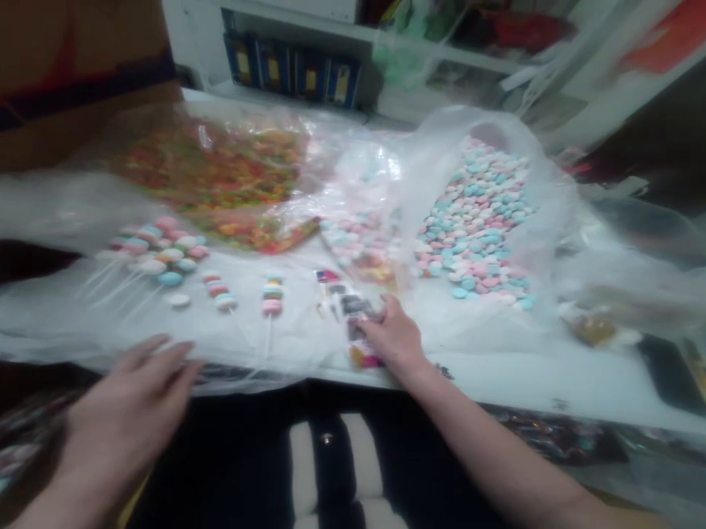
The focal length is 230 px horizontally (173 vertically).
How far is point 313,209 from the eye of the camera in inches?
18.40

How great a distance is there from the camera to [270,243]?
17.01 inches

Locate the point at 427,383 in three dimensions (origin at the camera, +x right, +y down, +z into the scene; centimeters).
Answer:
(8.9, 18.9, 27.8)

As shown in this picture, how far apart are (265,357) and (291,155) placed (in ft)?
1.844

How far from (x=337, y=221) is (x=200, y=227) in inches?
10.07

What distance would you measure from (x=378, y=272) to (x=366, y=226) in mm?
131

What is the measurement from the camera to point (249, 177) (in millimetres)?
556

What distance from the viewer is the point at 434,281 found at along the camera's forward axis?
18.79 inches

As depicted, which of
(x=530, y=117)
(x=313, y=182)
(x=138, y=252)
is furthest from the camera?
(x=530, y=117)

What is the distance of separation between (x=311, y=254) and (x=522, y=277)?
17.07 inches

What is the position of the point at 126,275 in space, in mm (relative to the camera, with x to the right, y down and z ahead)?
(-349, 22, 352)

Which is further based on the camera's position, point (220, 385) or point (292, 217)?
point (292, 217)

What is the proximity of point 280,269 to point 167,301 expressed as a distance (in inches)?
7.05

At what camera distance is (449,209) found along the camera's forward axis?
1.843 ft

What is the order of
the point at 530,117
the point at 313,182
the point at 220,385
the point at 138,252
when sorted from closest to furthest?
the point at 220,385, the point at 138,252, the point at 313,182, the point at 530,117

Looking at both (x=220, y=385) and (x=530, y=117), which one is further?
(x=530, y=117)

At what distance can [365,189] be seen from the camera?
1.575 feet

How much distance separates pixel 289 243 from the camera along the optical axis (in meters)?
0.443

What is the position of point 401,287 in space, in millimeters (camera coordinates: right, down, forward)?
(87, 54, 421)

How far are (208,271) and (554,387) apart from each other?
0.624m

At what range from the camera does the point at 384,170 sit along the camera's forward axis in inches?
16.88

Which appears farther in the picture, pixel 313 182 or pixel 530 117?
pixel 530 117

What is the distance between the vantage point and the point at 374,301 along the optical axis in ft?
1.313
